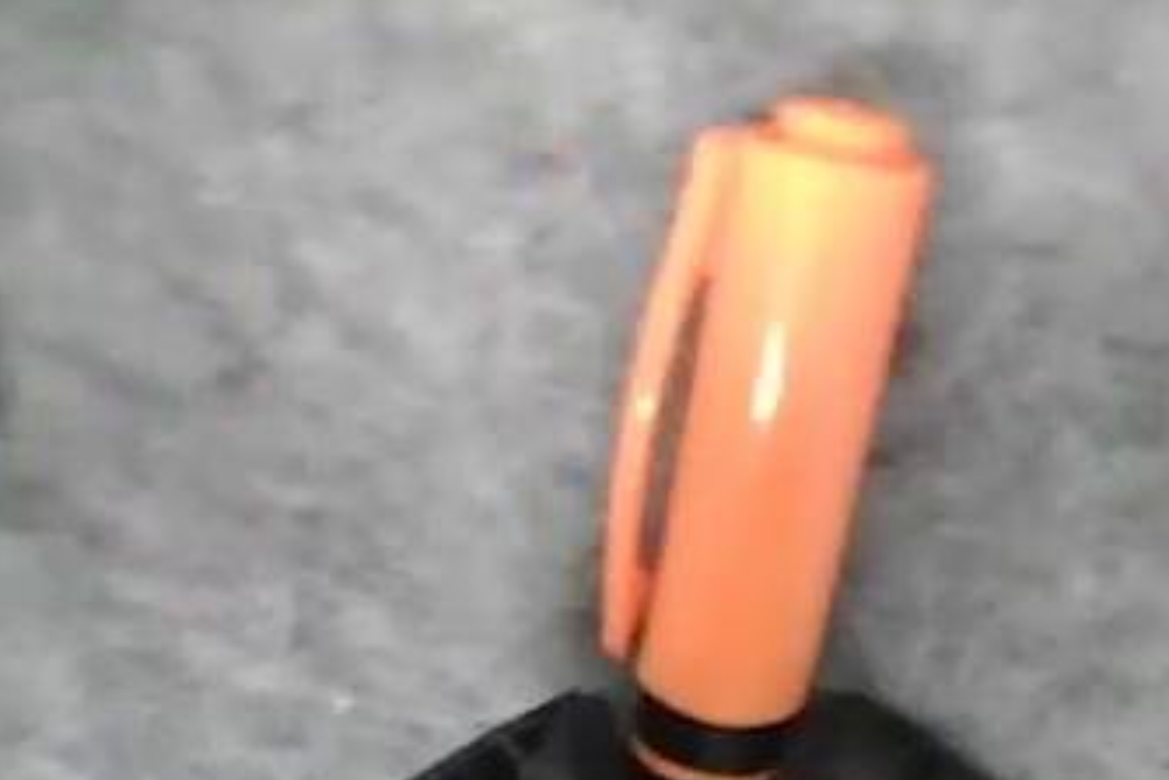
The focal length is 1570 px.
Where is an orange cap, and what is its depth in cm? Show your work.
Position in the image: (803, 208)
Endpoints: (660, 770), (826, 98)
Apparent size = sqrt((826 - 660)^2 + (770 - 98)^2) = 692 px
True size ≈ 5.4 cm
Distance = focal length * true size / apparent size = 1570 * 5.4 / 692 = 12.3 cm
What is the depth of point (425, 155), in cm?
11.9
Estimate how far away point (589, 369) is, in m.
0.13
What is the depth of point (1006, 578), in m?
0.13
